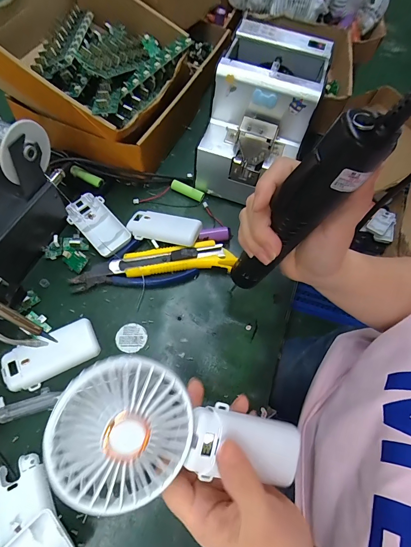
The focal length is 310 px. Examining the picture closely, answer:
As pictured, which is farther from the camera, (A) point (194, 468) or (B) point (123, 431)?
(A) point (194, 468)

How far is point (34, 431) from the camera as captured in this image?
0.30 m

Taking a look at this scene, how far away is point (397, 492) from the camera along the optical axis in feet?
0.75

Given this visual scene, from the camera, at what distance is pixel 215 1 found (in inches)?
21.45

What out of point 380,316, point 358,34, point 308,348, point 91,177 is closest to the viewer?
point 380,316

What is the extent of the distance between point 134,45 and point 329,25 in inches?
15.33

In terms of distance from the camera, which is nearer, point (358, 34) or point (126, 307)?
point (126, 307)

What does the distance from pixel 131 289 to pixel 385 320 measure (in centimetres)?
30.0

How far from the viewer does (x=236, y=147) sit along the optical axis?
0.38 metres

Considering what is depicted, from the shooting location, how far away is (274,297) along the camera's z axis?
388 mm

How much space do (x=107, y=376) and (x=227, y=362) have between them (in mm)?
182

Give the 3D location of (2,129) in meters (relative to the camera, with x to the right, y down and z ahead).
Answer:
(-0.203, -0.144, 0.310)

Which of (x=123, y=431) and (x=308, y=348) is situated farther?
(x=308, y=348)

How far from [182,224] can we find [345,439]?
0.29 meters

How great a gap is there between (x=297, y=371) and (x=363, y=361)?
0.13 meters

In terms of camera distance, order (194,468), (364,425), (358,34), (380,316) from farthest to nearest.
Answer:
(358,34) > (380,316) > (364,425) > (194,468)

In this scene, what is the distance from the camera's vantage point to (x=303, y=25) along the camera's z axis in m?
0.57

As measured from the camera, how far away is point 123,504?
185 mm

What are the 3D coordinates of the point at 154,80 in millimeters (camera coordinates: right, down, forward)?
(-70, -264, 424)

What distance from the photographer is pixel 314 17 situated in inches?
22.87

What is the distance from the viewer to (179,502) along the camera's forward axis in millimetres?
217

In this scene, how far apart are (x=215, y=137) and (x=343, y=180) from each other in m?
0.24

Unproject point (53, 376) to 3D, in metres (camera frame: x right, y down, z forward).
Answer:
(-0.158, 0.107, 0.322)
